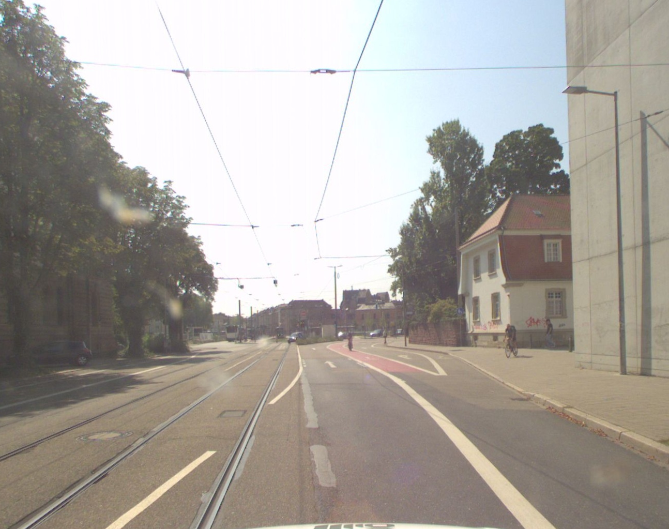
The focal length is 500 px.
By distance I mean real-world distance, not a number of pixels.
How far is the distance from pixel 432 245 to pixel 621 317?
3858 centimetres

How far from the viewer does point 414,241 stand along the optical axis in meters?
56.3

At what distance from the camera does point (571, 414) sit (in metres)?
9.10

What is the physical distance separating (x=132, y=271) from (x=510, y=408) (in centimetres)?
3407

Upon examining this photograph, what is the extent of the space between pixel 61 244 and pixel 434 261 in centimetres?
3626

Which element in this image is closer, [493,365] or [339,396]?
[339,396]

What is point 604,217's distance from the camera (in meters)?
16.6

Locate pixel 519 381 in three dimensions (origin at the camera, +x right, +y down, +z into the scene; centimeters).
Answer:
(567, 355, 1482)

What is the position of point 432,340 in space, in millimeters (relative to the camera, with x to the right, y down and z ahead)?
(9663, 7437, 48269)

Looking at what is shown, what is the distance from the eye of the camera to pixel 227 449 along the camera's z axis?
20.6 feet

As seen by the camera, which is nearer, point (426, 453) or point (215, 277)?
point (426, 453)

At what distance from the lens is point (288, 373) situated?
58.8 feet

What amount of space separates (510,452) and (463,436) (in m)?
1.02

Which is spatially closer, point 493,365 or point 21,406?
point 21,406

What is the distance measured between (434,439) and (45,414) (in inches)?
303

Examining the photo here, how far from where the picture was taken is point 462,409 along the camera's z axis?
9.87m

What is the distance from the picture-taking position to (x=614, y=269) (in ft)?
52.2

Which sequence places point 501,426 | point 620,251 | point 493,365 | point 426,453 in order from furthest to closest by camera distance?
1. point 493,365
2. point 620,251
3. point 501,426
4. point 426,453

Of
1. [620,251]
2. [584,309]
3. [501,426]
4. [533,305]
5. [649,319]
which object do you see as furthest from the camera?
[533,305]

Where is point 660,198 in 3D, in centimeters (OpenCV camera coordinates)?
(909, -175, 1407)

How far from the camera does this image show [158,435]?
7167 mm

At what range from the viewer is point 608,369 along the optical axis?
15.9 m

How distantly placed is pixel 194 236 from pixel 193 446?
3626cm
